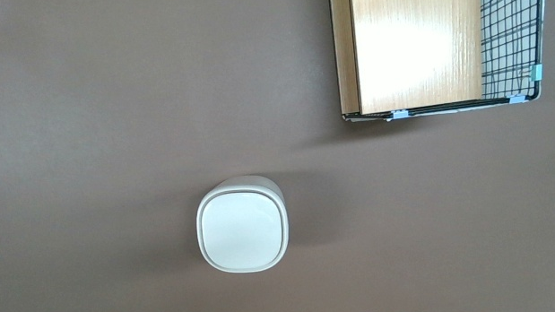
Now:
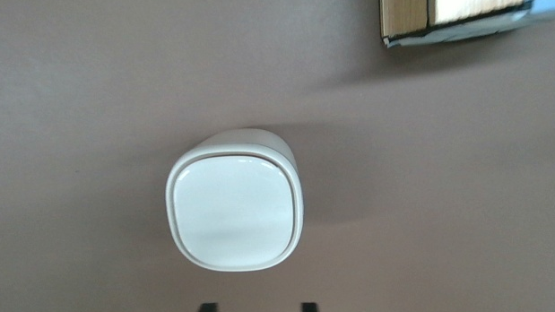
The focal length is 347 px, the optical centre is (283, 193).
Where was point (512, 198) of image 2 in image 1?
[444, 225]
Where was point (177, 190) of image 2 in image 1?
[204, 216]
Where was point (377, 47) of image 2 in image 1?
[339, 120]
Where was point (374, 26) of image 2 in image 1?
[337, 106]
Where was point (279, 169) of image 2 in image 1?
[272, 201]
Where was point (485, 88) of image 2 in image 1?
[415, 147]
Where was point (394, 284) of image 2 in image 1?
[362, 294]
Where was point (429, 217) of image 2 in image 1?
[385, 240]
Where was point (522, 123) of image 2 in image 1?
[444, 170]
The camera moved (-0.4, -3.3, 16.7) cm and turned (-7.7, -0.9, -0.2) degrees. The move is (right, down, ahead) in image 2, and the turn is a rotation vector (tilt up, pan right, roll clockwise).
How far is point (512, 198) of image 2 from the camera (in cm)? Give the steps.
Same point in image 1: (444, 225)
Lens distortion: small
With the camera's turn undone = (444, 225) rotated by (7.7, 0.9, 0.2) degrees = (450, 179)
Disparity in x = 450 - 512 = -62 px
Pixels from centre = 450 - 283 = 167 px
Depth = (focal length * move right - pixels from centre * move ahead) / disparity = (347 * (-0.4) - 167 * 16.7) / (-62) = (-138.8 - 2788.9) / (-62) = -2927.7 / (-62) = 47.2 cm
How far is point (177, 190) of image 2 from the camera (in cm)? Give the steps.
Same point in image 1: (204, 216)
Lens distortion: small
With the camera's turn undone = (204, 216) rotated by (7.7, 0.9, 0.2) degrees = (210, 169)
Disparity in x = 210 - 177 = 33 px
Pixels from centre = 210 - 283 = -73 px
Depth = (focal length * move right - pixels from centre * move ahead) / disparity = (347 * (-0.4) - (-73) * 16.7) / 33 = (-138.8 - (-1219.1)) / 33 = 1080.3 / 33 = 32.7 cm
